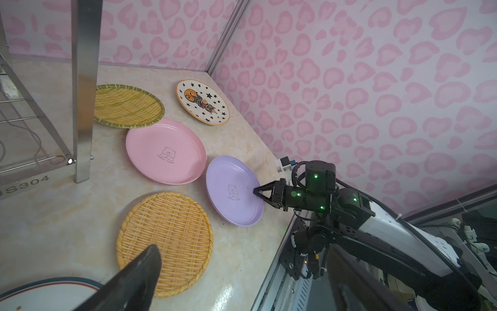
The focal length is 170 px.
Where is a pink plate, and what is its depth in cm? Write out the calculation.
Pixel: (166, 150)
Edge pixels: (133, 164), (201, 142)
Apparent span = √((201 - 133)² + (164 - 142)²) = 71 px
True span ≈ 19.4 cm
Distance from the camera = focal length × true span / apparent span = 170 × 19.4 / 71 = 46.5 cm
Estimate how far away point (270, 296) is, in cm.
41.1
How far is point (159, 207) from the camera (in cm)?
36.2
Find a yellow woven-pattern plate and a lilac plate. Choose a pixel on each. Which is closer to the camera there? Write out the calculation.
Yellow woven-pattern plate: pixel (168, 221), depth ≈ 36.2 cm
Lilac plate: pixel (232, 180), depth ≈ 54.2 cm
Depths: 36.2 < 54.2
Closer to the camera: yellow woven-pattern plate
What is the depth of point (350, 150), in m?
0.696
